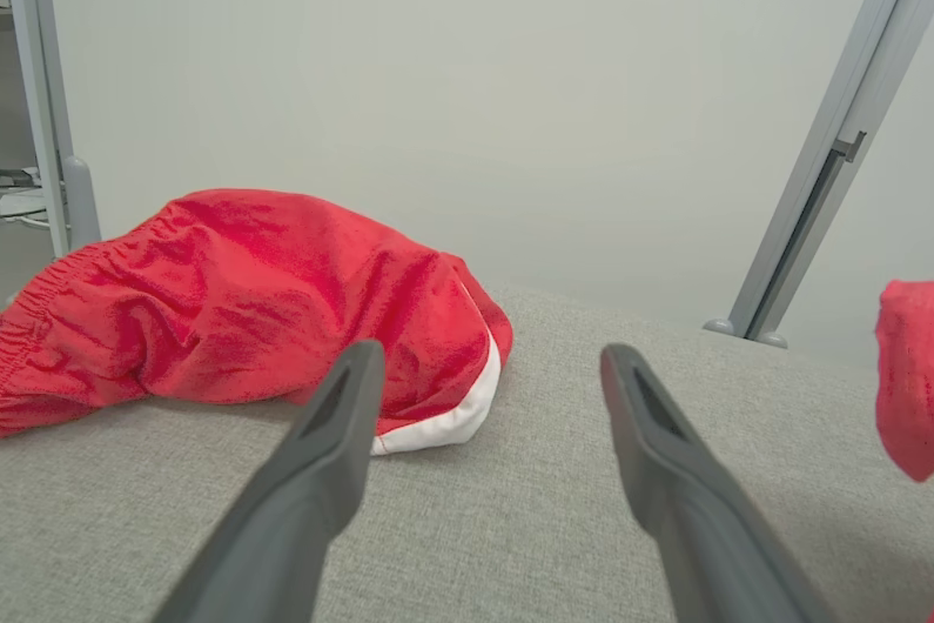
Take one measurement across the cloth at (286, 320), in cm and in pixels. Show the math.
True span: about 23.8 cm
Endpoints: (7, 308), (510, 330)
Span in the image = sqrt((510 - 7)^2 + (330 - 308)^2) = 503 px
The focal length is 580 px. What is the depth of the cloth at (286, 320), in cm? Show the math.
Depth = focal length * true span / span in the image = 580 * 23.8 / 503 = 27.4 cm
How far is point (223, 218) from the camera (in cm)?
29.3
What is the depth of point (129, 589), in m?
0.203
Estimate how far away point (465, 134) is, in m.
0.726
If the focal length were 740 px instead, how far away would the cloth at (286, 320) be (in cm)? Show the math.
Depth = focal length * true span / span in the image = 740 * 23.8 / 503 = 35.0 cm
